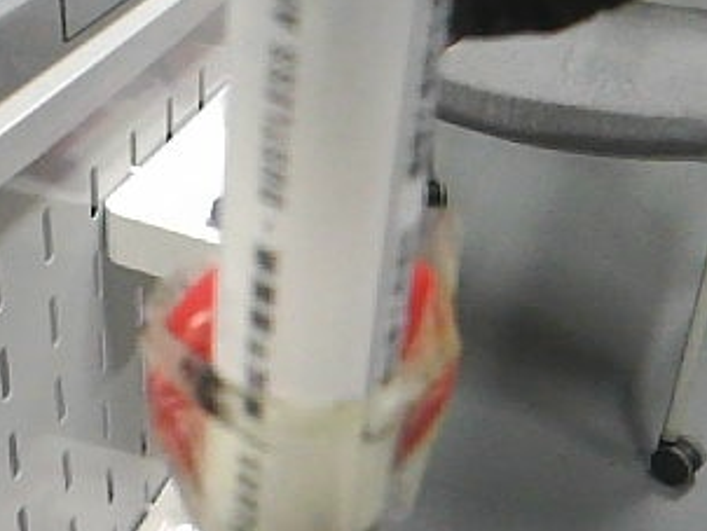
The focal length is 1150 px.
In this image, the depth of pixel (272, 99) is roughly 3.3 inches.
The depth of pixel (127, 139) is 20.5 inches.
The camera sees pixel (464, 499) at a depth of 55.8 inches.
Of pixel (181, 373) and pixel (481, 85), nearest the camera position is pixel (181, 373).
